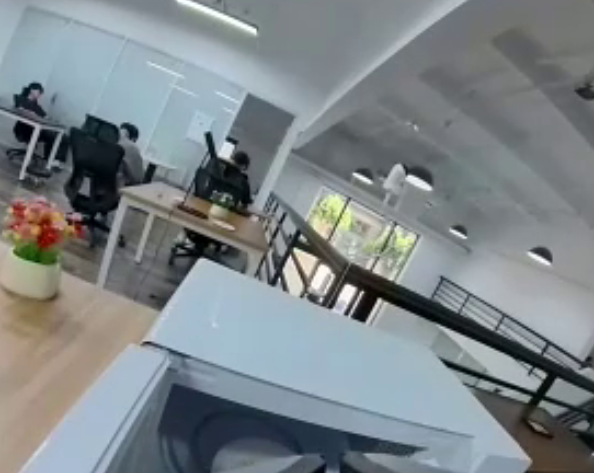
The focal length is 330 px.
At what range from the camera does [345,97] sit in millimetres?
2941

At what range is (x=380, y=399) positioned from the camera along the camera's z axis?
30.0 cm

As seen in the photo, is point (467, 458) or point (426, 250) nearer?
point (467, 458)

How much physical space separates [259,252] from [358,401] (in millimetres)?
1879

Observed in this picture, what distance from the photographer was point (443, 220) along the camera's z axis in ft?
21.014

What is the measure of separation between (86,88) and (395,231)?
565.2cm

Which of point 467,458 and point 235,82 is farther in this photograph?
point 235,82

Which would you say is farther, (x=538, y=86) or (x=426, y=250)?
(x=426, y=250)

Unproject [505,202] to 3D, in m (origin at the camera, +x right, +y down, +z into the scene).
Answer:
(4.139, -0.797, 5.940)

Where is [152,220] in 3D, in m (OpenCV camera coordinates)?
(-1.250, -0.162, 2.804)

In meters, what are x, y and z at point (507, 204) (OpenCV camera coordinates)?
(4.186, -0.755, 5.927)

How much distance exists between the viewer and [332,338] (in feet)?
1.348

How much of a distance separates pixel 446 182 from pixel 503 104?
2.808 metres

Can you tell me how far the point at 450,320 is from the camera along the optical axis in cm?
133.4

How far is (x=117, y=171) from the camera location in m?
2.559

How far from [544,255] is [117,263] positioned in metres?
6.095

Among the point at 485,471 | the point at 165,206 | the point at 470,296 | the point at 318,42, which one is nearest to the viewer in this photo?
the point at 485,471

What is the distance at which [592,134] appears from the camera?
3026 millimetres

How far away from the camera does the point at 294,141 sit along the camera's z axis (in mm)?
5367

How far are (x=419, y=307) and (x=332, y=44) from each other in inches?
177.86

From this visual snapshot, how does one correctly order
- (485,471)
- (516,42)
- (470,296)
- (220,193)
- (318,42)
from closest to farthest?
(485,471) → (220,193) → (516,42) → (318,42) → (470,296)

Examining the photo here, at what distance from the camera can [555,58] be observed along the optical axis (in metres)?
2.565

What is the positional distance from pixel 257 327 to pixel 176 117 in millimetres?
5345
